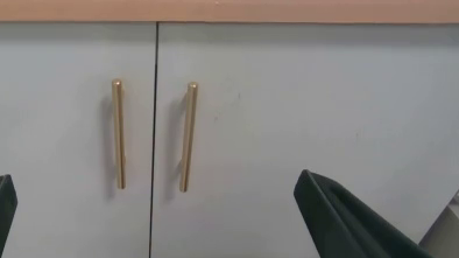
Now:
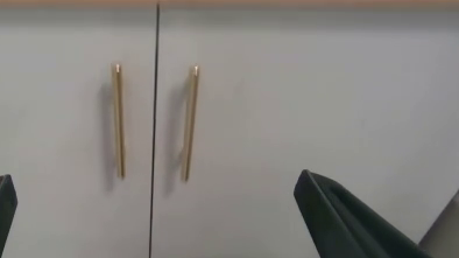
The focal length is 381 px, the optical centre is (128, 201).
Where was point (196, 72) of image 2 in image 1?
[194, 90]
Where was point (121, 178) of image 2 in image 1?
[121, 187]
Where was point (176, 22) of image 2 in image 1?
[175, 41]
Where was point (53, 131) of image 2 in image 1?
[54, 142]
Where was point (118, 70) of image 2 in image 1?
[118, 87]
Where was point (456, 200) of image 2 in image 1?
[449, 208]
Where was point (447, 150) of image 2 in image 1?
[441, 160]
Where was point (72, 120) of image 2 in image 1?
[73, 132]
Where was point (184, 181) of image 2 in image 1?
[183, 190]
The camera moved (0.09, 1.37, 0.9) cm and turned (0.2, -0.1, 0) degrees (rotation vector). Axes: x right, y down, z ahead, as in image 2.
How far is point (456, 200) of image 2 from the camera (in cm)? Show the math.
In image 1: (449, 208)
Lens distortion: too large to triangulate
Estimated depth ~ 51.1 cm
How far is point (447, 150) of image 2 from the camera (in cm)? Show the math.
In image 1: (441, 160)
Lens distortion: too large to triangulate
Estimated depth ~ 45.1 cm
